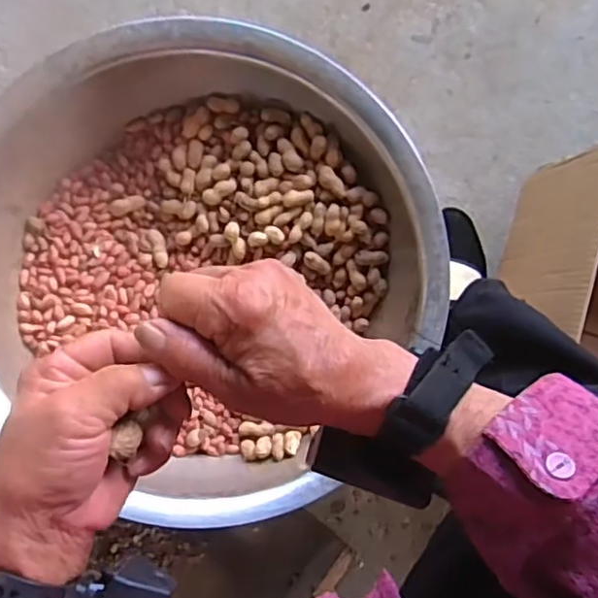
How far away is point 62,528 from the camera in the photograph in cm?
27.5

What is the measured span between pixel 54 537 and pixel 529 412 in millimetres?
223

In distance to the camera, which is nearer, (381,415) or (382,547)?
(381,415)

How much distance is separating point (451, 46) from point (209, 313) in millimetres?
602

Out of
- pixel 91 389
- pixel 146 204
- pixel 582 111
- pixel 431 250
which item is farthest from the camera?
pixel 582 111

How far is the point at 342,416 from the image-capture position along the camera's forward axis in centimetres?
29.3

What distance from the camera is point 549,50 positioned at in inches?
30.37

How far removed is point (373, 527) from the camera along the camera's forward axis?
673 millimetres

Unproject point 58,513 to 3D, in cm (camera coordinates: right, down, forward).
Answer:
(-10.5, 9.3, 27.0)

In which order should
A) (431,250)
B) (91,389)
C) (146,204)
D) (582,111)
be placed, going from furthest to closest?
(582,111) > (146,204) > (431,250) > (91,389)

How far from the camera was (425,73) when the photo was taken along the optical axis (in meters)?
0.76

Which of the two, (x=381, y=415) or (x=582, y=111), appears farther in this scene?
(x=582, y=111)

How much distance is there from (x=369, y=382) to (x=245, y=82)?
0.45 meters

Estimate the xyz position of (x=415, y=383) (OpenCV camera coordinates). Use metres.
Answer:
(0.055, 0.041, 0.299)

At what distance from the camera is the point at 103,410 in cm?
27.4

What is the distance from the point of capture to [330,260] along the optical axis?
0.65 meters

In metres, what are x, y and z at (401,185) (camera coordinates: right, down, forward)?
(0.096, -0.104, 0.618)

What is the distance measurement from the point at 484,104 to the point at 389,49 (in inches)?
4.89

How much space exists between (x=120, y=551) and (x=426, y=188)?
47.2 cm

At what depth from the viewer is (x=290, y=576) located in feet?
2.13

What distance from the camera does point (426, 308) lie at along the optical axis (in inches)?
23.68

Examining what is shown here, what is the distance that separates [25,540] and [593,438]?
0.840ft
